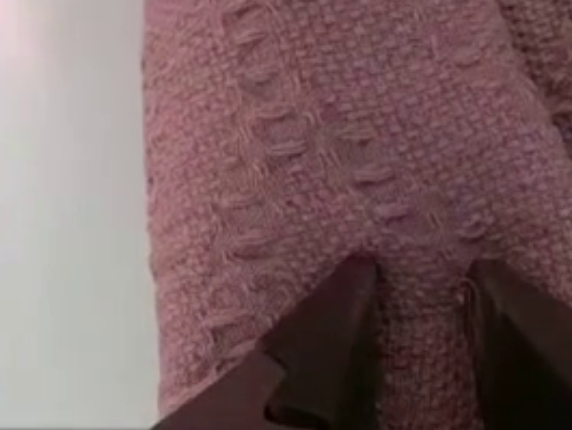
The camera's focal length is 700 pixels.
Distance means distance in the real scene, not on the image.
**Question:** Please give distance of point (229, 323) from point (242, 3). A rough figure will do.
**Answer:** approx. 54 millimeters

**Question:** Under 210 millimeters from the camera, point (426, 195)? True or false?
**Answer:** true

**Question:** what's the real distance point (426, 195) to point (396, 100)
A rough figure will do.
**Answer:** approx. 17 millimeters

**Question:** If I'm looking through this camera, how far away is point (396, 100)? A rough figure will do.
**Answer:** approx. 114 millimeters

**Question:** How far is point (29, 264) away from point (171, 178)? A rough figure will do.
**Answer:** approx. 66 millimeters

